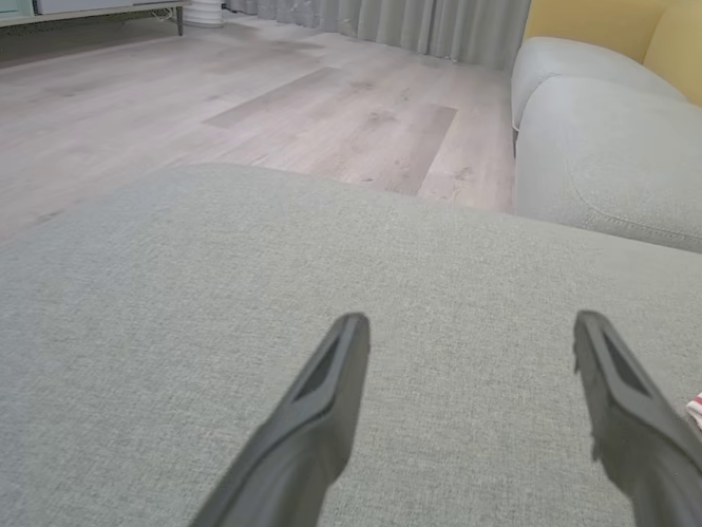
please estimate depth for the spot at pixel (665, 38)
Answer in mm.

2169 mm

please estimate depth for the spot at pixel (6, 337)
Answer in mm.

304 mm

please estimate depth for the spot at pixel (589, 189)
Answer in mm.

686 mm

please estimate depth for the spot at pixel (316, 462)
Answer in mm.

78 mm

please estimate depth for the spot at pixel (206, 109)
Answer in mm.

1917 mm

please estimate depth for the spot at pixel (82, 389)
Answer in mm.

271 mm

